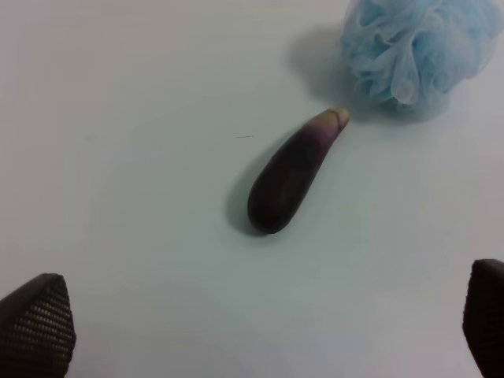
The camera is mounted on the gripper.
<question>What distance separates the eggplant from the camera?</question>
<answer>38.7 centimetres.</answer>
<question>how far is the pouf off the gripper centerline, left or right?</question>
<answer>Right: 13.4 centimetres.</answer>
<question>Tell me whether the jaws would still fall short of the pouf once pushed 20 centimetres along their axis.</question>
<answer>Yes.</answer>
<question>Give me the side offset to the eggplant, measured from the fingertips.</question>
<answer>Right: 3.0 centimetres.</answer>
